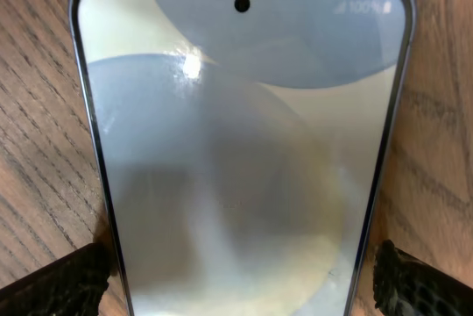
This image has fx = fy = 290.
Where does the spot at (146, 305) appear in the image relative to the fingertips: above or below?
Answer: below
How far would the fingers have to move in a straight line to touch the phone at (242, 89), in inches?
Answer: 2.2
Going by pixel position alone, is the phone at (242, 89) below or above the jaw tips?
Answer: above
